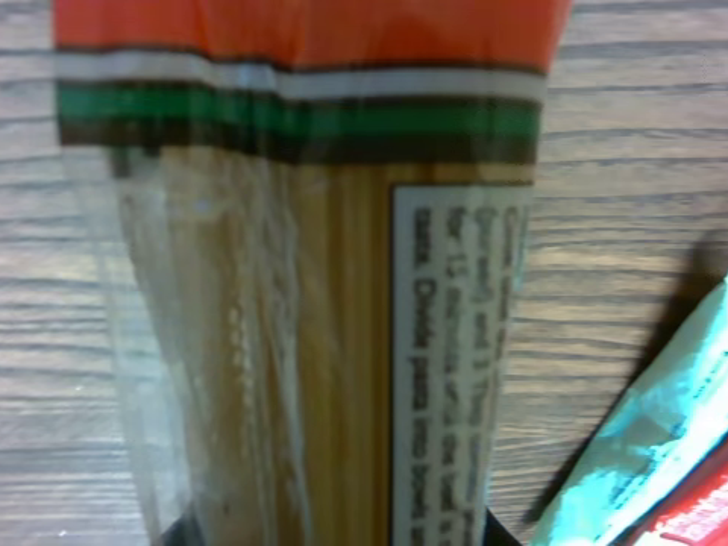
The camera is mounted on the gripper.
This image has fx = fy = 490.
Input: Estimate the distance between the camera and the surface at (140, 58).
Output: 10.3 cm
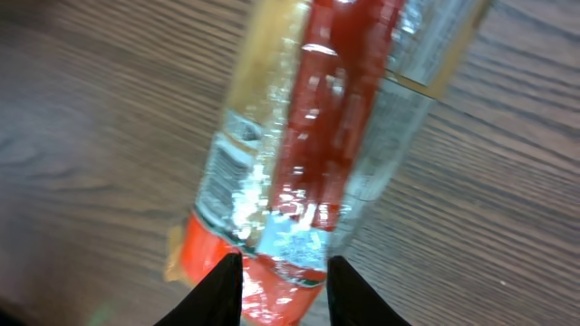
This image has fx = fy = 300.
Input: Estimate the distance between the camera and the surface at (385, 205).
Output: 15.1 cm
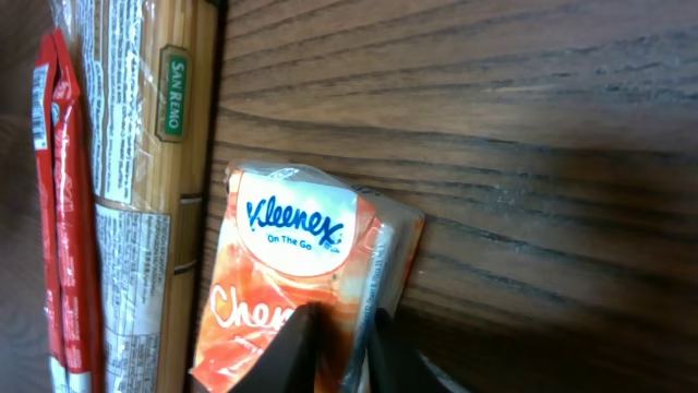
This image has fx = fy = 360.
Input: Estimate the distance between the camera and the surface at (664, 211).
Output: 6.8 cm
